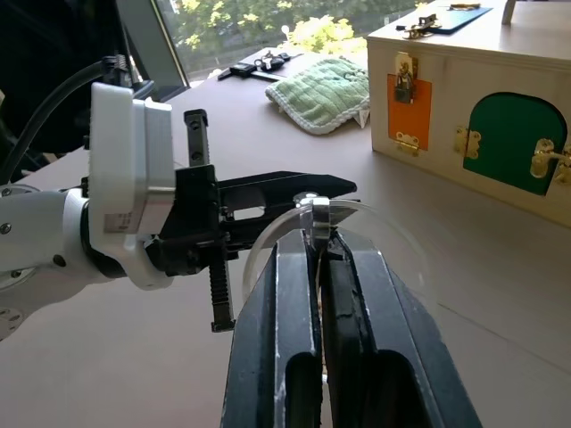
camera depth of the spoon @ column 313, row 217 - 8.6 centimetres.
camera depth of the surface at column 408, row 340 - 6.0 centimetres.
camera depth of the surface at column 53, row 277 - 18.4 centimetres.
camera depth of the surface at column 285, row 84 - 54.2 centimetres.
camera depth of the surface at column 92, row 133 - 11.9 centimetres.
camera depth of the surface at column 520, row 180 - 29.3 centimetres.
